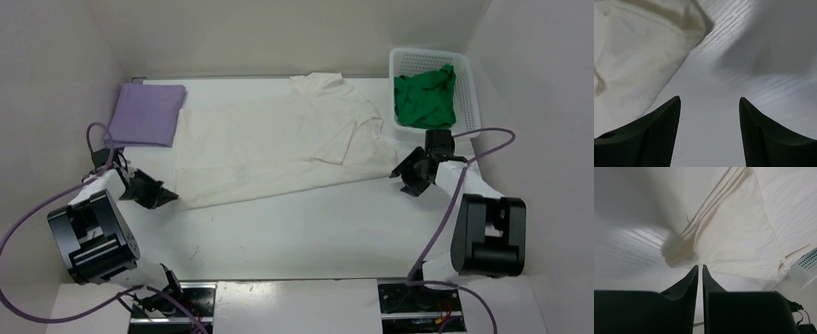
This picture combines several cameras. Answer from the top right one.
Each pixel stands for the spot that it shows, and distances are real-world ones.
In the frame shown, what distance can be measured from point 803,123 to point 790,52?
0.067 metres

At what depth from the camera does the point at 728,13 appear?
139 millimetres

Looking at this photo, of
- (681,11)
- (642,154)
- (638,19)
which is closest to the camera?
(642,154)

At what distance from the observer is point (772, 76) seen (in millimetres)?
151

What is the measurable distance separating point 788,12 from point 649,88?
17.0 cm

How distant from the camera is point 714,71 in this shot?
0.174 m

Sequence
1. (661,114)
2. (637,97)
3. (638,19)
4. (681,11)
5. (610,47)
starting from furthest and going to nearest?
1. (637,97)
2. (610,47)
3. (638,19)
4. (681,11)
5. (661,114)

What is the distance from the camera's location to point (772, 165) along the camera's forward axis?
0.061m

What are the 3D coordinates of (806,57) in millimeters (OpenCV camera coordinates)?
(71, -18, 131)

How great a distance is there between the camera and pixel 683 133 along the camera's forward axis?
0.822 feet

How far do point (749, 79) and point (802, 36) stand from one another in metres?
0.054

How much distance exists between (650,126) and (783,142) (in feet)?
0.192

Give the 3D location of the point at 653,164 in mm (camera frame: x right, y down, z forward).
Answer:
(-24, 38, 92)

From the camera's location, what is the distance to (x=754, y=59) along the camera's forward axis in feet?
0.491

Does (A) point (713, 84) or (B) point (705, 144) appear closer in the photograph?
(A) point (713, 84)

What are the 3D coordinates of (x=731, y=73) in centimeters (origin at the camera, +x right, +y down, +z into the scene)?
(2.3, -0.9, 16.7)

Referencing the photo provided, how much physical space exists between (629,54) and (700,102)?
0.095m

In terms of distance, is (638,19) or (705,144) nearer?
(638,19)

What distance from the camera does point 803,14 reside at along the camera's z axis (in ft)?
0.384

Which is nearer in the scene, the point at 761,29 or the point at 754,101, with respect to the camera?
the point at 761,29

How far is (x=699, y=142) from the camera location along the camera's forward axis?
9.69 inches

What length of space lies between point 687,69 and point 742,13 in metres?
0.078

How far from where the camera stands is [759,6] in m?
0.127
